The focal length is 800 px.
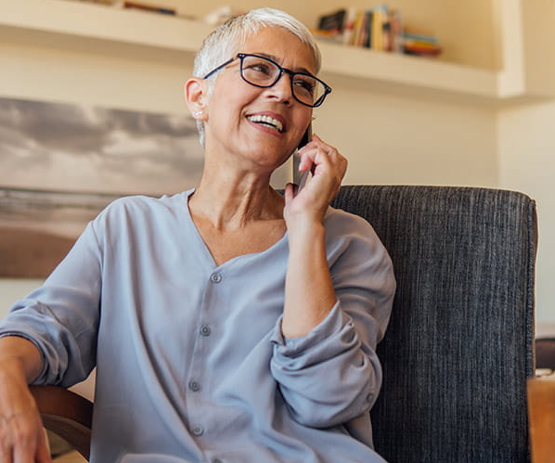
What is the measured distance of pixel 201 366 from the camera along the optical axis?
133 cm

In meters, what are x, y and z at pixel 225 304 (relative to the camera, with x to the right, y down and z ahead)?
(-0.09, 0.13, 1.38)

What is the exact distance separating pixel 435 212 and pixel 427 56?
11.3ft

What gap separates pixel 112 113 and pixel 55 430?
2811mm

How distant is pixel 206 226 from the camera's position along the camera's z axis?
4.88 ft

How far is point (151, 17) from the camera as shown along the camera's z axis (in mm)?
3798

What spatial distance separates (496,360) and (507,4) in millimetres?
3862

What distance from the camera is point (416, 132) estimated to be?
489 centimetres

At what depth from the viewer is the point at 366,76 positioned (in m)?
4.37

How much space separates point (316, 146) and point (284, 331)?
14.1 inches

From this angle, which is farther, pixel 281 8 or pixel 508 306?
pixel 281 8

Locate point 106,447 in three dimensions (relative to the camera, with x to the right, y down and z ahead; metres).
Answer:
(-0.28, 0.36, 1.32)

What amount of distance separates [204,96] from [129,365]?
0.54 meters

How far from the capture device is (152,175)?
4.07 metres

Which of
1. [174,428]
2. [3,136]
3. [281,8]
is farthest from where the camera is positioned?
[281,8]

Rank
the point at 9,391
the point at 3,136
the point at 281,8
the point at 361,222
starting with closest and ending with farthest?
the point at 9,391 → the point at 361,222 → the point at 3,136 → the point at 281,8

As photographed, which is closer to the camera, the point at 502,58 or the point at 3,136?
the point at 3,136

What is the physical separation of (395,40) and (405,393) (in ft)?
11.2

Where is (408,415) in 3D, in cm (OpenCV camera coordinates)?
(24, 34, 150)

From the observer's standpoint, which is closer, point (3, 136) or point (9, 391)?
point (9, 391)

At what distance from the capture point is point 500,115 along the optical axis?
5173 millimetres

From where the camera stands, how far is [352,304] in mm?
1395

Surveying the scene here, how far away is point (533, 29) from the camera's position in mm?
4780
